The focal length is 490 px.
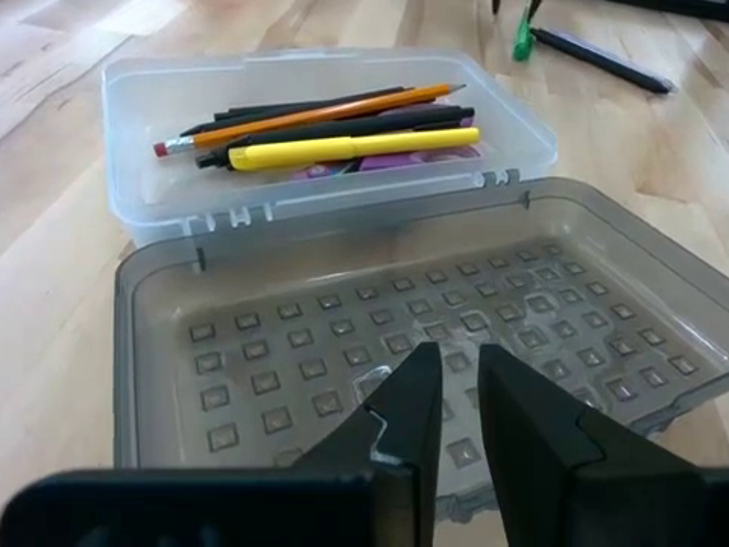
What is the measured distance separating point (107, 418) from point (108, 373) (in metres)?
0.019

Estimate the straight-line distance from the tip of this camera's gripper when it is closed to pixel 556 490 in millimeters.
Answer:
48

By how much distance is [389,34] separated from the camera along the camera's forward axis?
44.4 centimetres

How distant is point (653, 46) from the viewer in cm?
50.4

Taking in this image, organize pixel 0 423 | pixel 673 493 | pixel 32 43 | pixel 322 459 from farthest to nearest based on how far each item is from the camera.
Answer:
1. pixel 32 43
2. pixel 0 423
3. pixel 322 459
4. pixel 673 493

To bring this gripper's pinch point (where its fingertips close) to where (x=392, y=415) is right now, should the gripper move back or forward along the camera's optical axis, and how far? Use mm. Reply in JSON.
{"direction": "back", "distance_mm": 36}

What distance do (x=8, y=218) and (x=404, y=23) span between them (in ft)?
1.207

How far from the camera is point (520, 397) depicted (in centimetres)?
7.6

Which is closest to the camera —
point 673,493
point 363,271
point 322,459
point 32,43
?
point 673,493

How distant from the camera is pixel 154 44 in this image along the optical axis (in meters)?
0.390

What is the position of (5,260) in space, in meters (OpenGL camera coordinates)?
(-0.153, 0.005, -0.226)

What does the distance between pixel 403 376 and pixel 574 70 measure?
439 millimetres

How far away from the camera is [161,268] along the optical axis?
205mm

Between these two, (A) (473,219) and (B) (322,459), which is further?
(A) (473,219)

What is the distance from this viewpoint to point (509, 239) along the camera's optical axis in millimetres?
250

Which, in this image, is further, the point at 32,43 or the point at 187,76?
the point at 32,43

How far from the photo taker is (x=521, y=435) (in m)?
0.073

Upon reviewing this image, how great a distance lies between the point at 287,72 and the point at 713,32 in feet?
1.865

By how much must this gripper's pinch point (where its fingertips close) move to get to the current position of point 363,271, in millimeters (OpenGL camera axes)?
(-21, 21, -125)

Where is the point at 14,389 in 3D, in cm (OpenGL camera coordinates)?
(-12.2, -4.1, -18.4)

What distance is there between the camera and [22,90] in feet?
1.069

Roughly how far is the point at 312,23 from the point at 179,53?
0.127 meters

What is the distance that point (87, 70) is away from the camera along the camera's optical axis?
1.153ft

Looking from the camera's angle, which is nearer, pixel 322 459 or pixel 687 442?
pixel 322 459

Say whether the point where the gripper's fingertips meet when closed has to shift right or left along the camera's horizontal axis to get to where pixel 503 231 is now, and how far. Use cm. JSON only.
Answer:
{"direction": "right", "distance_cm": 5.0}

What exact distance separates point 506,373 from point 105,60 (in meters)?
0.384

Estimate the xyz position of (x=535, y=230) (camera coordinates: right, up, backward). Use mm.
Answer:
(91, 23, -253)
